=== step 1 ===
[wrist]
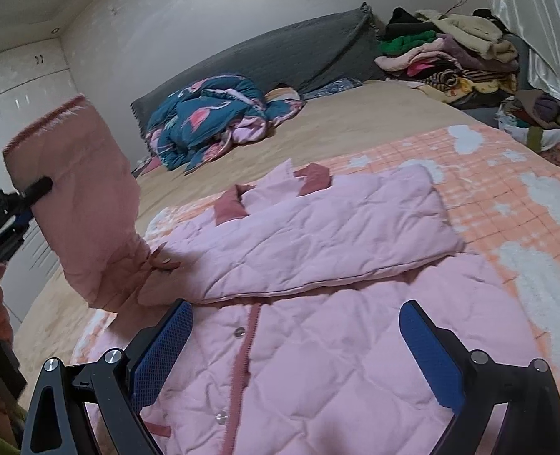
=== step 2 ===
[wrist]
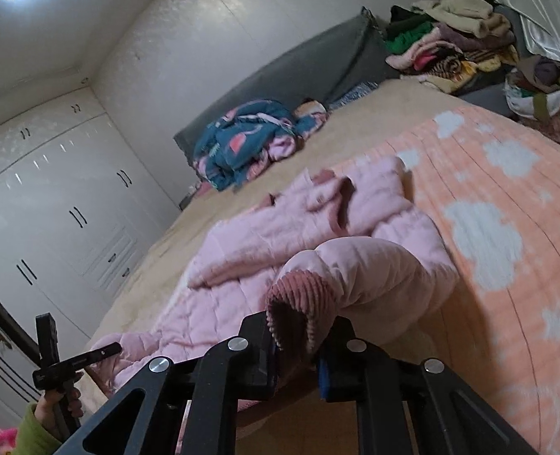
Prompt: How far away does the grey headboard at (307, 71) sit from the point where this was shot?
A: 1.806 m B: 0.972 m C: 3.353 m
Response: A: 1.806 m

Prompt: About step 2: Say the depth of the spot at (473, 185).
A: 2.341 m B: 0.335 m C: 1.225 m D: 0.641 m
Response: B: 0.335 m

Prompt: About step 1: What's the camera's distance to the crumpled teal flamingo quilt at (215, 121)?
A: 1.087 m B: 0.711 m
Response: A: 1.087 m

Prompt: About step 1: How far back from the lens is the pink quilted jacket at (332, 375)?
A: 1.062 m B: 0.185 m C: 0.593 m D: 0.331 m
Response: B: 0.185 m

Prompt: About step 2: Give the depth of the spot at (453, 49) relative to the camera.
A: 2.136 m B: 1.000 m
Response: B: 1.000 m

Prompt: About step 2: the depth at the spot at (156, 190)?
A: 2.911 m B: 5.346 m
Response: A: 2.911 m

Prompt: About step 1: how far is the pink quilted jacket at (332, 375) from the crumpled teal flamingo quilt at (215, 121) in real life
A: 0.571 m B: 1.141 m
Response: B: 1.141 m

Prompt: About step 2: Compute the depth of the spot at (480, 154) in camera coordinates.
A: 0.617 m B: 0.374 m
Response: B: 0.374 m

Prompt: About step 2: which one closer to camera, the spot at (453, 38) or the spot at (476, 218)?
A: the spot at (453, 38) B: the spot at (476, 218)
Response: B: the spot at (476, 218)

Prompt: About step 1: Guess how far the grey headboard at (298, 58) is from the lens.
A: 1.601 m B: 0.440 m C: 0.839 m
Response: A: 1.601 m

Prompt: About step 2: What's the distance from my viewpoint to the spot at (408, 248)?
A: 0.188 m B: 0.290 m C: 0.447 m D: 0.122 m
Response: B: 0.290 m

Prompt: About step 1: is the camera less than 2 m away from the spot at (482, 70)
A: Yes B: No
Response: A: Yes

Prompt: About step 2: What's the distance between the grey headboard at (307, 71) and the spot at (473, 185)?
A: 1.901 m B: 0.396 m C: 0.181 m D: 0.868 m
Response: A: 1.901 m

